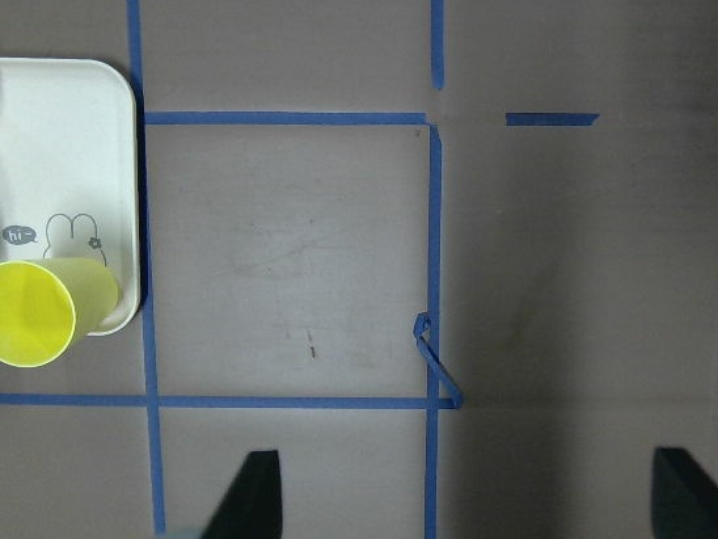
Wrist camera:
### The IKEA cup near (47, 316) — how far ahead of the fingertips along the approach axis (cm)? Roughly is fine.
31 cm

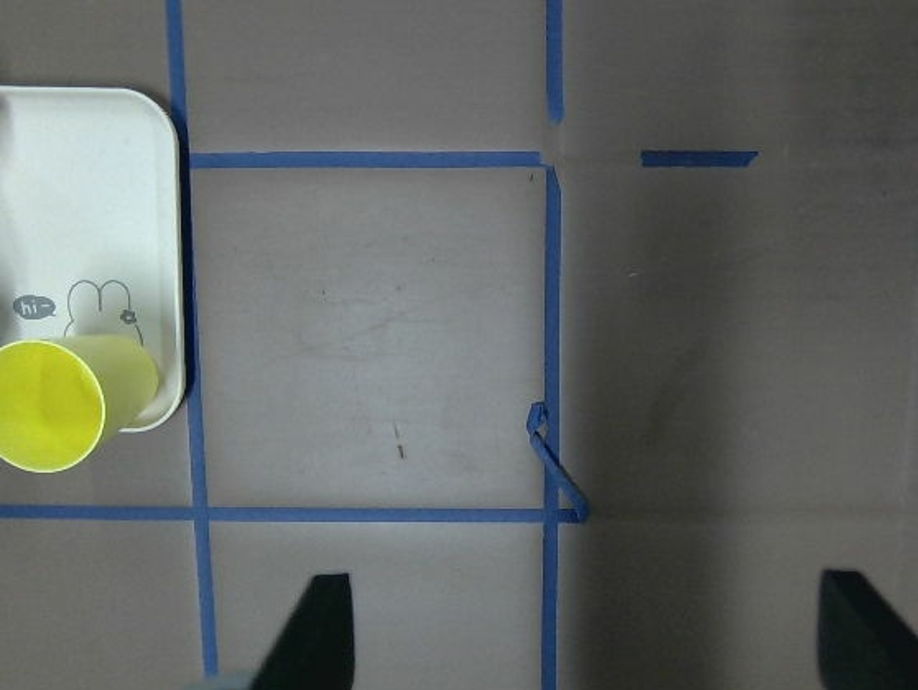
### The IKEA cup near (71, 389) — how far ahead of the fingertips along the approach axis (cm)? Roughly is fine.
32 cm

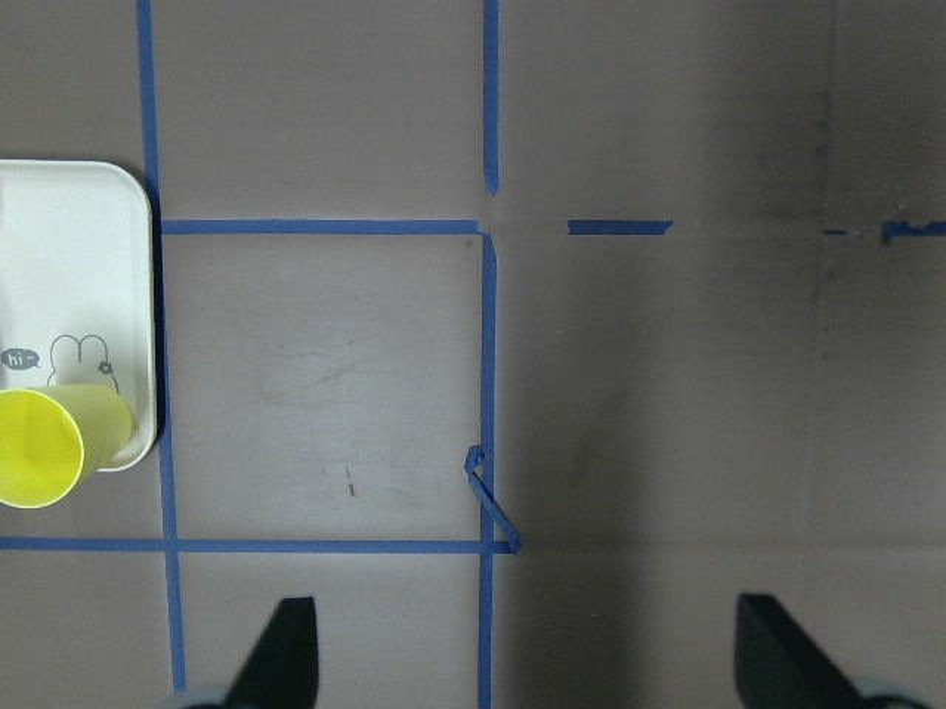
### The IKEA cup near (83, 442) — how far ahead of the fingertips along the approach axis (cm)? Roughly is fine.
26 cm

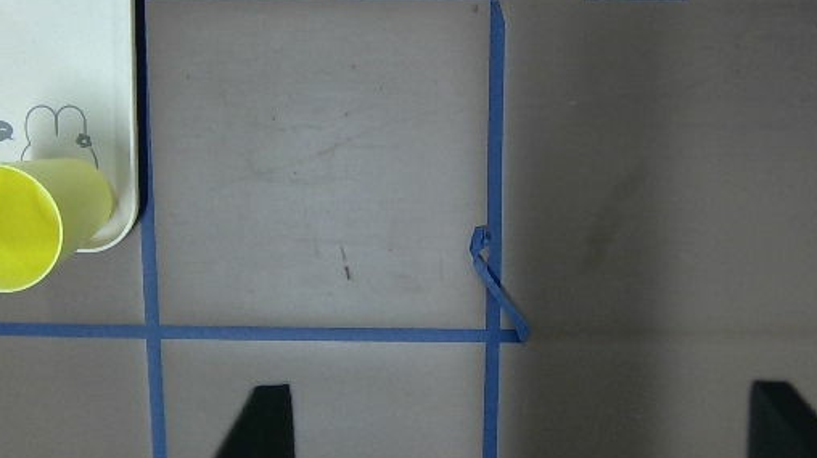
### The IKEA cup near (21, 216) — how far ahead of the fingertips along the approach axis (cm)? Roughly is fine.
32 cm

